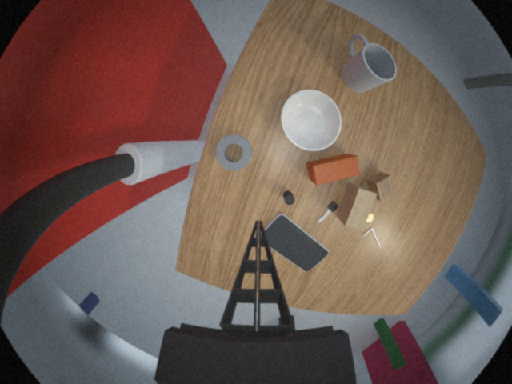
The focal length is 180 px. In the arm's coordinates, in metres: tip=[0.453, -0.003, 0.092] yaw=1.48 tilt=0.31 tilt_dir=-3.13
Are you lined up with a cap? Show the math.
Cap: at (289, 198)
Spot straight below the gripper: (261, 183)
Offset right in the picture ~ 0.047 m
Offset up in the picture ~ -0.016 m
Picture right, in the arm's axes = (cos(yaw), sin(yaw)) = (cos(1.48), sin(1.48)) = (0.091, 0.996)
Picture up, in the arm's axes = (-sin(yaw), cos(yaw)) = (-0.996, 0.091)
Move = offset right * picture right + offset up * picture up = 0.047 * (0.091, 0.996) + (-0.016) * (-0.996, 0.091) = (0.020, 0.045) m
Target = tip + move = (0.453, -0.003) + (0.020, 0.045) = (0.473, 0.042) m
Length of the move = sqrt(0.020**2 + 0.045**2) = 0.049 m
Lined up (within 0.02 m)? 0.049 >= 0.02, so no
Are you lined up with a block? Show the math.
Block: at (333, 168)
Spot straight below the gripper: (261, 183)
Offset right in the picture ~ 0.113 m
Offset up in the picture ~ 0.040 m
Picture right, in the arm's axes = (cos(yaw), sin(yaw)) = (cos(1.48), sin(1.48)) = (0.091, 0.996)
Picture up, in the arm's axes = (-sin(yaw), cos(yaw)) = (-0.996, 0.091)
Move = offset right * picture right + offset up * picture up = 0.113 * (0.091, 0.996) + 0.040 * (-0.996, 0.091) = (-0.030, 0.116) m
Target = tip + move = (0.453, -0.003) + (-0.030, 0.116) = (0.423, 0.113) m
Length of the move = sqrt((-0.030)**2 + 0.116**2) = 0.120 m
Lined up (within 0.02 m)? 0.120 >= 0.02, so no
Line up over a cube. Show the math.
Cube: at (381, 185)
Spot straight below the gripper: (261, 183)
Offset right in the picture ~ 0.222 m
Offset up in the picture ~ 0.015 m
Picture right, in the arm's axes = (cos(yaw), sin(yaw)) = (cos(1.48), sin(1.48)) = (0.091, 0.996)
Picture up, in the arm's axes = (-sin(yaw), cos(yaw)) = (-0.996, 0.091)
Move = offset right * picture right + offset up * picture up = 0.222 * (0.091, 0.996) + 0.015 * (-0.996, 0.091) = (0.005, 0.222) m
Target = tip + move = (0.453, -0.003) + (0.005, 0.222) = (0.458, 0.219) m
Length of the move = sqrt(0.005**2 + 0.222**2) = 0.222 m
Lined up to begin with (within 0.02 m)? 0.222 >= 0.02, so no
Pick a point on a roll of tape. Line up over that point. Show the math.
Roll of tape: at (224, 155)
Spot straight below the gripper: (261, 183)
Offset right in the picture ~ -0.064 m
Offset up in the picture ~ 0.052 m
Picture right, in the arm's axes = (cos(yaw), sin(yaw)) = (cos(1.48), sin(1.48)) = (0.091, 0.996)
Picture up, in the arm's axes = (-sin(yaw), cos(yaw)) = (-0.996, 0.091)
Move = offset right * picture right + offset up * picture up = -0.064 * (0.091, 0.996) + 0.052 * (-0.996, 0.091) = (-0.058, -0.059) m
Target = tip + move = (0.453, -0.003) + (-0.058, -0.059) = (0.395, -0.062) m
Length of the move = sqrt((-0.058)**2 + (-0.059)**2) = 0.083 m
Lined up to begin with (within 0.02 m)? 0.083 >= 0.02, so no
